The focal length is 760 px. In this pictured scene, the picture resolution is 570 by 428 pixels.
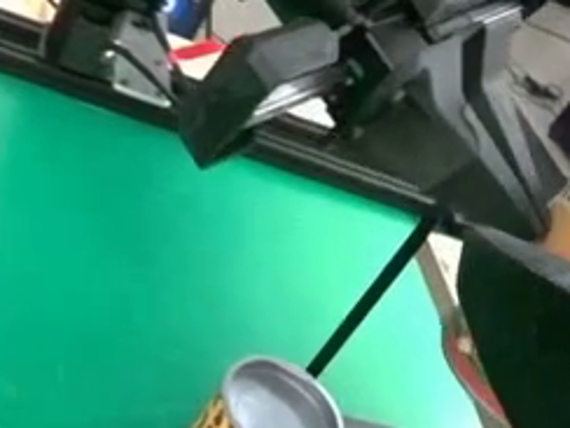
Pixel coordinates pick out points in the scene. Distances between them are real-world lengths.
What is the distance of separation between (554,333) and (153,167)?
0.502 meters

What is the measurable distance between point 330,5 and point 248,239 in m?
0.310

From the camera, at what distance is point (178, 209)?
1.818 feet

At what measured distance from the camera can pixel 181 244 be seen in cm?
52.5

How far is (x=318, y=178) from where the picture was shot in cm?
68.2

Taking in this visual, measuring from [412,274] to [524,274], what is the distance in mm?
554

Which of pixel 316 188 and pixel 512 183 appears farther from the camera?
pixel 316 188

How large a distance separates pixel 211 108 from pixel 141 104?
15.15 inches

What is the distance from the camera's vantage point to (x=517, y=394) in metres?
0.102

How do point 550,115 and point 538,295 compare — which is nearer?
point 538,295

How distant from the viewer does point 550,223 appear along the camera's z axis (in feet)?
0.937

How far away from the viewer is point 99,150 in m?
0.558

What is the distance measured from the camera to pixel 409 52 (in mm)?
272

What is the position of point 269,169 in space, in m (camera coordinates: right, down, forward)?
(-0.015, -0.039, 0.663)

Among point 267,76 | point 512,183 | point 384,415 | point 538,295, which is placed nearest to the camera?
point 538,295

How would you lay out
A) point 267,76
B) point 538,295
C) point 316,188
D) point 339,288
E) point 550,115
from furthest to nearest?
point 550,115, point 316,188, point 339,288, point 267,76, point 538,295

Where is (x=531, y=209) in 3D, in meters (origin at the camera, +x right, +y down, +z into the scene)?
(0.084, -0.003, 0.285)

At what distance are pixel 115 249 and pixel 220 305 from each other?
3.02 inches

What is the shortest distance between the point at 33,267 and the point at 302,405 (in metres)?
0.173

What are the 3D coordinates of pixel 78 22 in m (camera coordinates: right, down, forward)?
(-0.160, -0.148, 0.563)

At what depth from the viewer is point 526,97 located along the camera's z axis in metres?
3.871

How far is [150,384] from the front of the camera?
42.1cm

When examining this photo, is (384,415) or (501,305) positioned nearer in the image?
(501,305)
